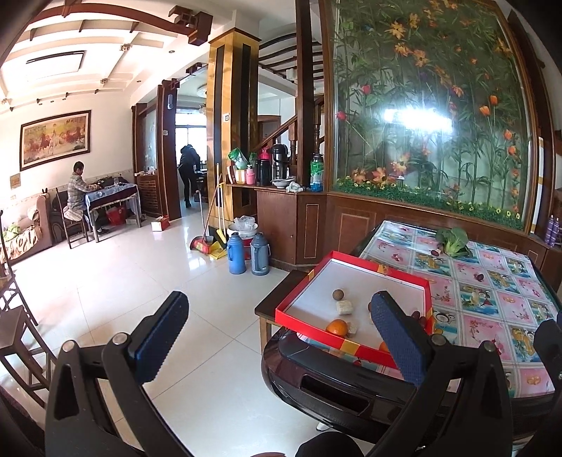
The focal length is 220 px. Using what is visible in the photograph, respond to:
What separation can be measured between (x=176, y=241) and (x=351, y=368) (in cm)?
257.4

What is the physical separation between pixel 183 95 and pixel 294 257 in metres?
4.271

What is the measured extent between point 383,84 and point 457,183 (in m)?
0.870

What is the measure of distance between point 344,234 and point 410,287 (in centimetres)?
122.1

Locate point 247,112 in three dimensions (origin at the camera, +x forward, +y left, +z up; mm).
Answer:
(1941, 312, 1209)

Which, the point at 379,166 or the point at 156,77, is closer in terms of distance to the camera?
the point at 379,166

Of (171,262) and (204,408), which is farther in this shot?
(171,262)

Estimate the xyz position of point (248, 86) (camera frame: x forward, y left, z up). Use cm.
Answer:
(184.5, 30.9, 149.2)

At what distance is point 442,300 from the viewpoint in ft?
1.149

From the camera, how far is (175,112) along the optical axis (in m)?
2.784

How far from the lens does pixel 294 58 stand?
2.789m

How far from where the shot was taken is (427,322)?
11.01 inches

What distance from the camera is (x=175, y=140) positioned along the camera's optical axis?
294.0 cm

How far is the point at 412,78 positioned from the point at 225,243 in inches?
86.28

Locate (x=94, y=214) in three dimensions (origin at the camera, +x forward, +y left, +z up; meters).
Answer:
(2.242, 2.624, 0.246)

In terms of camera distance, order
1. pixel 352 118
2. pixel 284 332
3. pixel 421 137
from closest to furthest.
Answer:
1. pixel 284 332
2. pixel 421 137
3. pixel 352 118

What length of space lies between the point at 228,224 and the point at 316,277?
5.809 ft

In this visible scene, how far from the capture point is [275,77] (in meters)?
3.633

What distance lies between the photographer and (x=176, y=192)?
10.492 feet

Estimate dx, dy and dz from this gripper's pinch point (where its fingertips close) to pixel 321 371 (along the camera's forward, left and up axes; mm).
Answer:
(108, -58, -150)

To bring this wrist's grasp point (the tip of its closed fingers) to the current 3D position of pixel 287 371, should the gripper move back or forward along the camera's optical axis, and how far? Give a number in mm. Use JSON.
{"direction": "forward", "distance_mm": 126}

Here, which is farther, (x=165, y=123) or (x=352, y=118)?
(x=165, y=123)

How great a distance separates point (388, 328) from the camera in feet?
0.252

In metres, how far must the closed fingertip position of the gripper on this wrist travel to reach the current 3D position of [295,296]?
0.249

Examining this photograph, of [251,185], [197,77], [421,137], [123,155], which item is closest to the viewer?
[421,137]

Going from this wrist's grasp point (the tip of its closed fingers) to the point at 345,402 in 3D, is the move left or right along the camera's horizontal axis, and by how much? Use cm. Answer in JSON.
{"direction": "right", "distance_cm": 8.6}

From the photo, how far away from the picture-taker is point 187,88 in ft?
11.175
